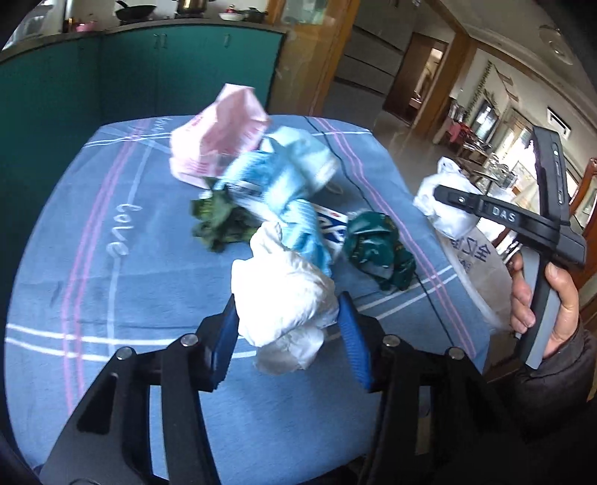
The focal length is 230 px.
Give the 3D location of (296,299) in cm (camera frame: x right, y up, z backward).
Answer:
(0.3, -2.5, -9.6)

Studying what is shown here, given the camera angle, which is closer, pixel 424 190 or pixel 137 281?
pixel 137 281

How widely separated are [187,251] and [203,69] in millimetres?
1606

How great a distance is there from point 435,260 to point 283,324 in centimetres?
24.4

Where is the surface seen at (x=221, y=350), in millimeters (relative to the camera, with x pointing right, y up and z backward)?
(-25, -40, -75)

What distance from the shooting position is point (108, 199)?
0.191m

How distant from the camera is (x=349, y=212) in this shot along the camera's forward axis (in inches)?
10.48

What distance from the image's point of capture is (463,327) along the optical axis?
19.1cm

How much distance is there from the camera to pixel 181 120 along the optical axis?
0.345 metres

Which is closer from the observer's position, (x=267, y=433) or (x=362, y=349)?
(x=362, y=349)

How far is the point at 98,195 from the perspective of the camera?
190 millimetres

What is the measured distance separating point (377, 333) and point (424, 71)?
18.449 ft

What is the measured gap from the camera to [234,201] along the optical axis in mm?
184

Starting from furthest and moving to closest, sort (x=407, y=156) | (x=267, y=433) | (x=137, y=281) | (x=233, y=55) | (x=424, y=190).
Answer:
(x=407, y=156) → (x=233, y=55) → (x=424, y=190) → (x=137, y=281) → (x=267, y=433)

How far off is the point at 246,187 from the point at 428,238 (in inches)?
9.75

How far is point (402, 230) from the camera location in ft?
0.899

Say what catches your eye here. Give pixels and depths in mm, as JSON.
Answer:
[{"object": "pink packet", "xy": [220, 141], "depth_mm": 233}, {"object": "blue tablecloth", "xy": [112, 298], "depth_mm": 131}, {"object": "dark green foil packet", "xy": [377, 246], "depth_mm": 161}, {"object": "light blue wrapper", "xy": [294, 209], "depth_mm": 173}, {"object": "crumpled white tissue wad", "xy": [280, 294], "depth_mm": 97}]

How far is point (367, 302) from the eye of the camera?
187mm
